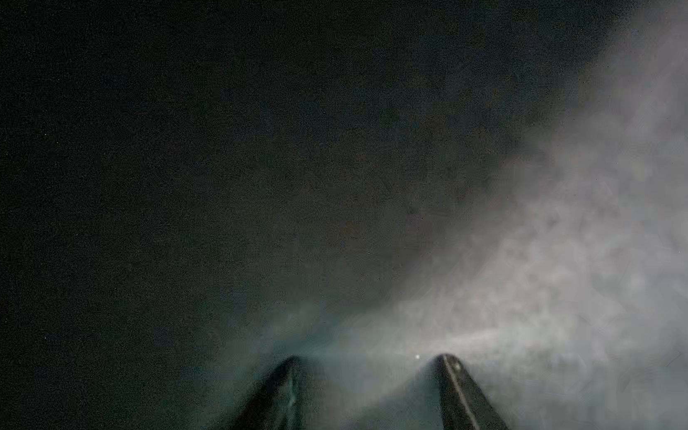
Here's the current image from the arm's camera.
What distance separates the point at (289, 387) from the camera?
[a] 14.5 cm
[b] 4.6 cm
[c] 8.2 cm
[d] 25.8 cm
[c]
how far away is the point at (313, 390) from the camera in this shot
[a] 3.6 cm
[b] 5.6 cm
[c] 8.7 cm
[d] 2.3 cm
[c]
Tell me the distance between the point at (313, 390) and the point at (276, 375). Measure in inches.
0.5 in
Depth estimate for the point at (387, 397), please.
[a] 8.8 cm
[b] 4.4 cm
[a]
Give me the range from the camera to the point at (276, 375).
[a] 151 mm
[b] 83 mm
[b]
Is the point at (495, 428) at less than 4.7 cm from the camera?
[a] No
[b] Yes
[a]
